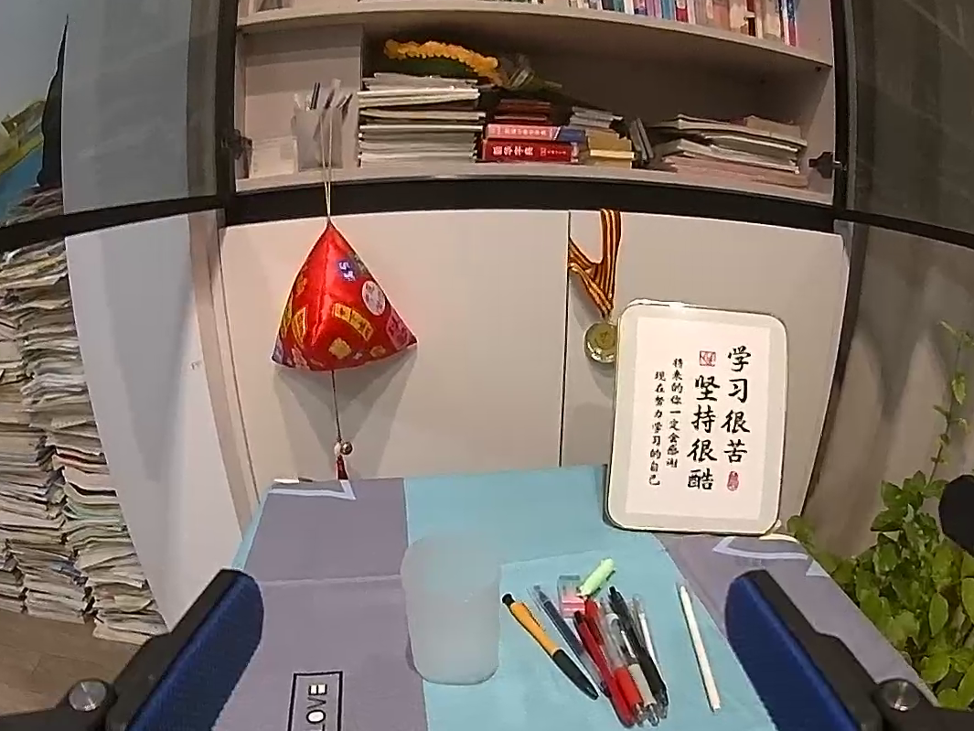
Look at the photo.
In this gripper camera view, is the frosted plastic cup too wide to fit between fingers that open to 3.8 centimetres? (yes/no)
yes
To reach where the red ornament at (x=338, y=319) sits, must the frosted plastic cup move closer to the camera or farther from the camera?
farther
The frosted plastic cup won't move. To reach it, does the red ornament go up or down in the image?
down
Camera stays still; the red ornament moves. Right or left to be horizontally centred?
right
